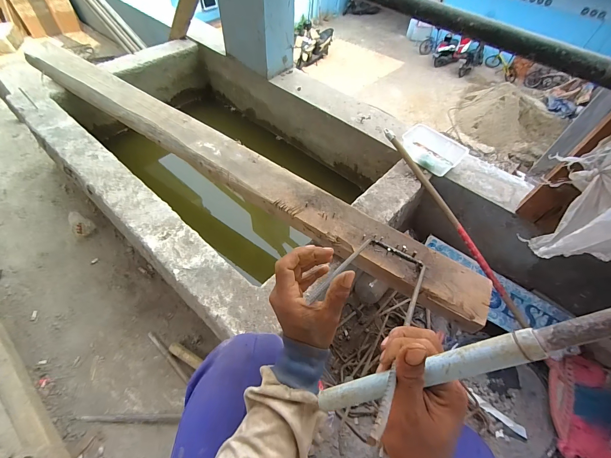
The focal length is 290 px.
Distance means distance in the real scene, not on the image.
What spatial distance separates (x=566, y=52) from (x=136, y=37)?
169.9 cm

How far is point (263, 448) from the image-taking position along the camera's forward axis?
0.30 metres

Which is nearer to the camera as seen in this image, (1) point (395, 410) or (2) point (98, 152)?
(1) point (395, 410)

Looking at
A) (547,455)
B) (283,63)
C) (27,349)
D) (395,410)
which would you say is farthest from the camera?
(283,63)

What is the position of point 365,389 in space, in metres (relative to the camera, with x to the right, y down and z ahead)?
(0.058, 0.154, 0.283)

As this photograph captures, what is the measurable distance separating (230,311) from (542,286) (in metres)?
0.85

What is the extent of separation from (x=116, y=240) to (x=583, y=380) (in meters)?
1.44

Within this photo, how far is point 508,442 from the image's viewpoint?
0.71m

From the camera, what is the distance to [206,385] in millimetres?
429

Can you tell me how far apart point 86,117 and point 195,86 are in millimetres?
459

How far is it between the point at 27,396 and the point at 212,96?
122.8 cm

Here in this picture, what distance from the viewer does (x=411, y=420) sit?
0.24m

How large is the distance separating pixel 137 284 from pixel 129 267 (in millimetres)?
69

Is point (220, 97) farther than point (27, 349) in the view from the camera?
Yes

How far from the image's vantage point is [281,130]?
1197 millimetres

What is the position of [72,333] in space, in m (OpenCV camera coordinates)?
(-0.652, 0.292, 0.821)

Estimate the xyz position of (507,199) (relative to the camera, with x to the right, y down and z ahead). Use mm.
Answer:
(542, -80, 790)

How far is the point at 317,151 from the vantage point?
113.7 cm

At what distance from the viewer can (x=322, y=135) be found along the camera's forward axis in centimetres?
106.1

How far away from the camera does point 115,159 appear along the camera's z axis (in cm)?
82.1

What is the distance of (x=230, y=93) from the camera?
4.215ft

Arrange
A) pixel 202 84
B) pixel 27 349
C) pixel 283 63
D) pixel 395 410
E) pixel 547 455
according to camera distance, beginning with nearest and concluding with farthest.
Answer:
pixel 395 410 < pixel 547 455 < pixel 27 349 < pixel 283 63 < pixel 202 84

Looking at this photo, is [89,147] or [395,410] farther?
[89,147]
